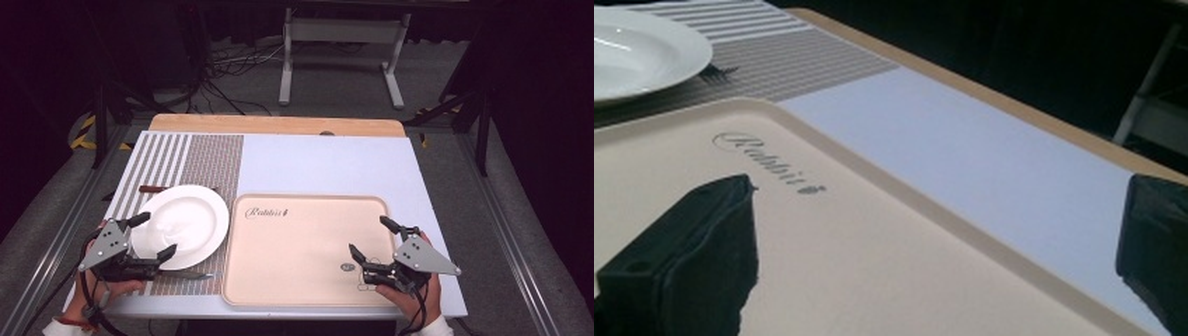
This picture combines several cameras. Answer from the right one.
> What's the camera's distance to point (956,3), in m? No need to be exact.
Point (956,3) sits about 1.67 meters away.
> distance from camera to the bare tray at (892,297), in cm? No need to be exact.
About 25 centimeters.
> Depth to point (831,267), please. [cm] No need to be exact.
Looks like 26 centimeters.
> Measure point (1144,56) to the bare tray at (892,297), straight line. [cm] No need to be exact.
Looks like 166 centimeters.
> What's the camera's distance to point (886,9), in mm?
Roughly 1765 millimeters.
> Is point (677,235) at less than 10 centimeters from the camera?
Yes.
